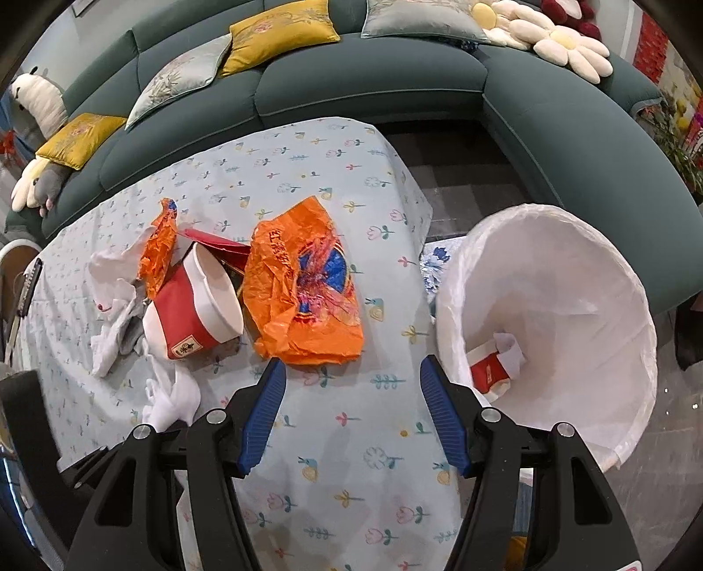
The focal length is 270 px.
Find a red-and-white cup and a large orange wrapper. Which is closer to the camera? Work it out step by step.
Red-and-white cup: pixel (492, 369), depth ≈ 35.5 cm
Large orange wrapper: pixel (303, 286), depth ≈ 22.2 cm
Compare the depths: 22.2 < 35.5
Answer: large orange wrapper
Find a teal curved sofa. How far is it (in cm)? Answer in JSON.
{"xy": [351, 83], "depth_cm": 58.6}
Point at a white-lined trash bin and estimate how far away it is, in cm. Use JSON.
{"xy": [549, 316], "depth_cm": 30.8}
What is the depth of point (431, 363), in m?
0.110
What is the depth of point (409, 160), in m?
0.890
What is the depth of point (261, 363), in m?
0.207
